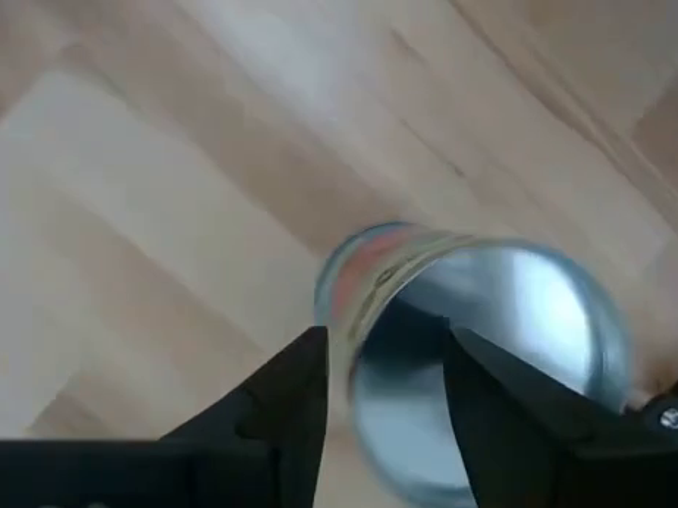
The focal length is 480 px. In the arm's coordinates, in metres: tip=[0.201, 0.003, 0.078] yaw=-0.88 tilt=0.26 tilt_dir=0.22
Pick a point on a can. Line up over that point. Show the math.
Can: pixel (529, 316)
Where the gripper would land: (386, 343)
Gap right in the picture: about 0.036 m
Gap up in the picture: about 0.005 m
Picture right, in the arm's axes = (cos(yaw), sin(yaw)) = (cos(-0.88), sin(-0.88)) = (0.637, -0.771)
Picture up, in the arm's axes = (-sin(yaw), cos(yaw)) = (0.771, 0.637)
Move = gap right * picture right + gap up * picture up = 0.036 * (0.637, -0.771) + 0.005 * (0.771, 0.637) = (0.027, -0.025) m
New position = tip + move = (0.201, 0.003) + (0.027, -0.025) = (0.228, -0.022) m
Distance to move = sqrt(0.027^2 + (-0.025)^2) = 0.037 m
Lined up before the move (within 0.02 m)? 0.037 >= 0.02, so no
